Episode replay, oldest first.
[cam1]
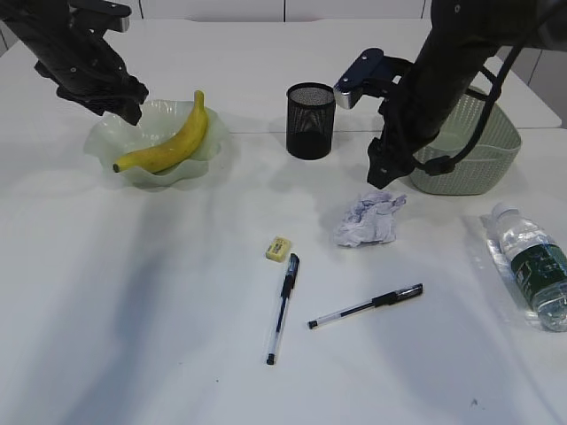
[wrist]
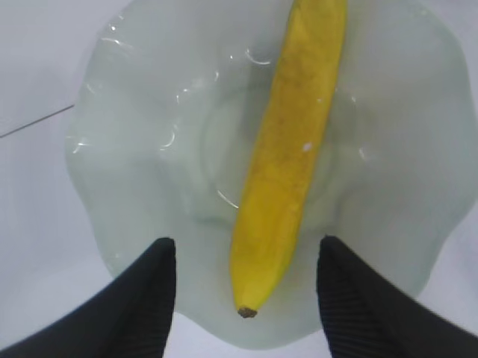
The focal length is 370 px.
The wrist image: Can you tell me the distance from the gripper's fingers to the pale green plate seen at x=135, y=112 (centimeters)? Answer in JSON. {"answer_cm": 15.2}
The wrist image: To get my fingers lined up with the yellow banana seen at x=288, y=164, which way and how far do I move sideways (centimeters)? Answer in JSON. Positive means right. {"right_cm": 2.3}
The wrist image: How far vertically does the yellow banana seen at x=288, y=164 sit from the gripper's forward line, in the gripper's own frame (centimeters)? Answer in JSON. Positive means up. {"up_cm": 0.4}
